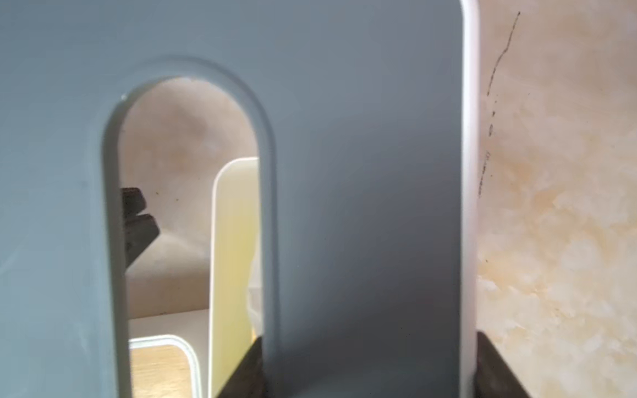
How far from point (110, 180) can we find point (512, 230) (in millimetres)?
250

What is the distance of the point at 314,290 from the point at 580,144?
25.2cm

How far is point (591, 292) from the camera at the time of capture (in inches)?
9.42

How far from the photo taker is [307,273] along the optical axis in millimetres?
81

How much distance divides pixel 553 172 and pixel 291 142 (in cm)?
24.3

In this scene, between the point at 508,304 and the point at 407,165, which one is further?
the point at 508,304

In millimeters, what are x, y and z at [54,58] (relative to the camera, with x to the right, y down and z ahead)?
(-51, -26, 78)

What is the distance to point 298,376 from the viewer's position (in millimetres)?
84

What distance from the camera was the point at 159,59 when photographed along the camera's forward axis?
7.6cm

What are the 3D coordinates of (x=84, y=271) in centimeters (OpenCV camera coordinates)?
(-4.7, 1.3, 8.5)

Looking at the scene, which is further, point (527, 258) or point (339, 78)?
point (527, 258)

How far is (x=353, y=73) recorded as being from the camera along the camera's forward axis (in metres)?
0.073

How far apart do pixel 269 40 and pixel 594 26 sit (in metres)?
0.285

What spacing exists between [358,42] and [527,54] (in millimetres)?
244

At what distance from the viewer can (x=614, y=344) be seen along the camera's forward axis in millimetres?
236

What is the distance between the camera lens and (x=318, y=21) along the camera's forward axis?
72 millimetres

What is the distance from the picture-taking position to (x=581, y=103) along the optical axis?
9.48 inches

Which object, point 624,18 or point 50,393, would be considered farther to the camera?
point 624,18

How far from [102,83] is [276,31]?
3.6cm

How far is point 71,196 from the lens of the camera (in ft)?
0.271

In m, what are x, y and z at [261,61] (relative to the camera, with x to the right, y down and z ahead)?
(-0.011, -0.026, 0.074)
